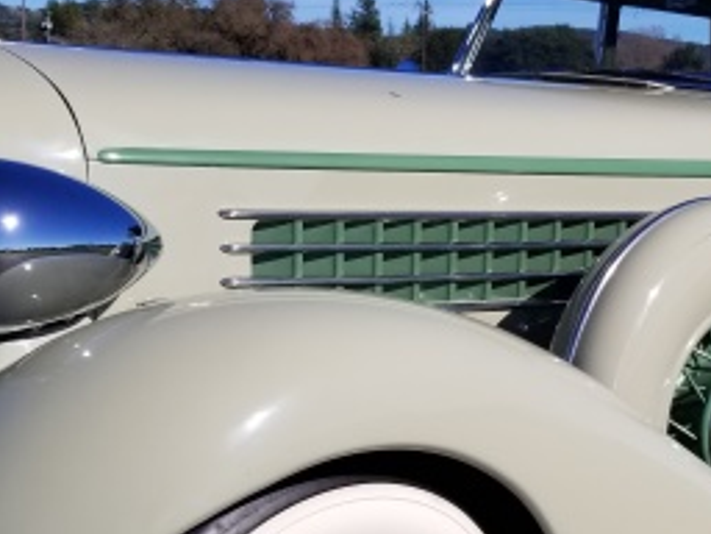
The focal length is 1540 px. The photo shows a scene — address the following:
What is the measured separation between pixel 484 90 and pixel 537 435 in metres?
1.21

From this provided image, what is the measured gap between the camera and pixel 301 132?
115 inches

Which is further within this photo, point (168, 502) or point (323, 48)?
point (323, 48)

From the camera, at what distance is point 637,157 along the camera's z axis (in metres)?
3.35

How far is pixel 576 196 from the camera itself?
329 cm

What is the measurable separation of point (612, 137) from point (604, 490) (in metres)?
1.06

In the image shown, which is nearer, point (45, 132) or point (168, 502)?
point (168, 502)

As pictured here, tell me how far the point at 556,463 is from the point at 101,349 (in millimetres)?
744

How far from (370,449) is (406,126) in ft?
3.25

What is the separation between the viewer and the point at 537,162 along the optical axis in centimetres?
322

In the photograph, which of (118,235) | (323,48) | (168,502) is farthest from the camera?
(323,48)

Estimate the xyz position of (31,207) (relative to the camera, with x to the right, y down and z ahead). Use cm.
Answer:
(-50, -9, 243)

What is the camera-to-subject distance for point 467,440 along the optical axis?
2.36 metres

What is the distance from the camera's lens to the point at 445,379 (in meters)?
2.36

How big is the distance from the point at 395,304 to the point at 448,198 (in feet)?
2.02

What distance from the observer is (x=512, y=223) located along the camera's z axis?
3228 mm

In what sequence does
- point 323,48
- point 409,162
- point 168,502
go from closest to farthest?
point 168,502, point 409,162, point 323,48

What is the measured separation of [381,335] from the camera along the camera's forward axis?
2367mm

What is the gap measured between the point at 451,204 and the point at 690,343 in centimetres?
56

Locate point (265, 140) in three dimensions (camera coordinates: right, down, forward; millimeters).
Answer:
(-165, -232, 2870)

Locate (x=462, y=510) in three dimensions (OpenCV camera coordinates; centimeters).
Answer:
(18, 40, 251)

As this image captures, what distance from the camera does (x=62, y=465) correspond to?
212cm
